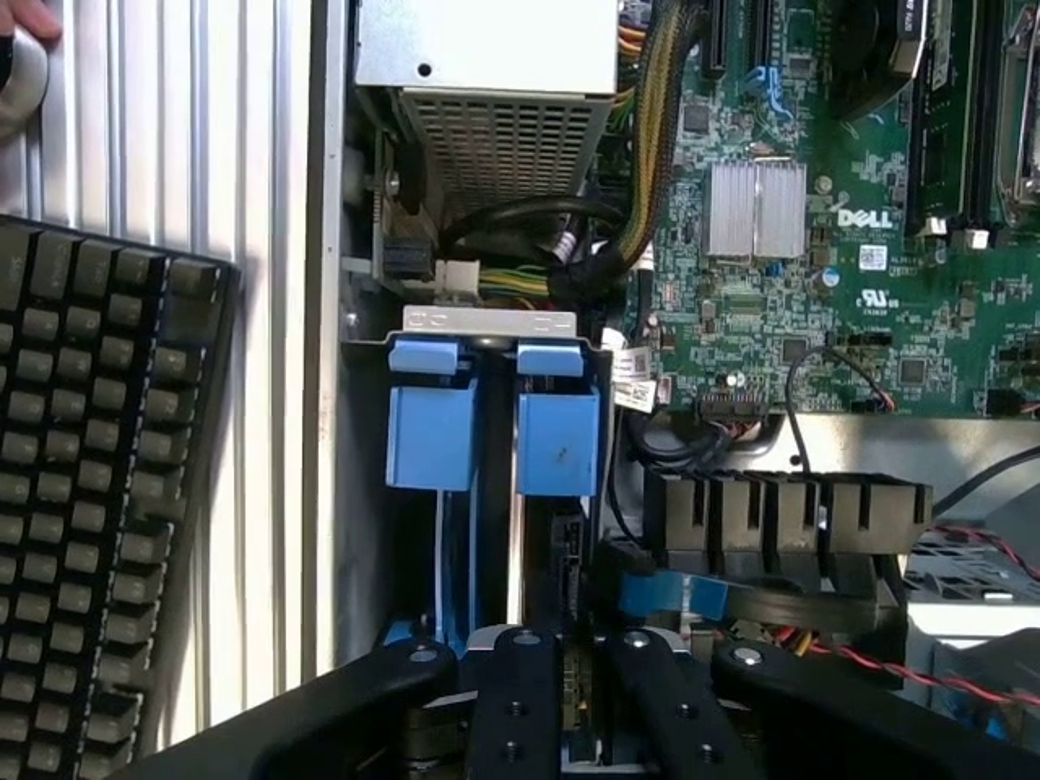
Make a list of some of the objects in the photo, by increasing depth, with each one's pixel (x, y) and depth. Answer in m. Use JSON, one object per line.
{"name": "silver heat sink", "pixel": [504, 101], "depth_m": 0.157}
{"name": "black cable bundle", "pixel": [675, 26], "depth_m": 0.217}
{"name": "black cable bundle", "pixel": [494, 216], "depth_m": 0.219}
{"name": "black cable bundle", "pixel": [943, 506], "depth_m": 0.283}
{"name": "black keyboard", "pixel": [114, 355], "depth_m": 0.286}
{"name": "silver heat sink", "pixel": [754, 208], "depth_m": 0.294}
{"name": "black cable bundle", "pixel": [702, 452], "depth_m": 0.296}
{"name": "green motherboard", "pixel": [949, 329], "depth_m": 0.306}

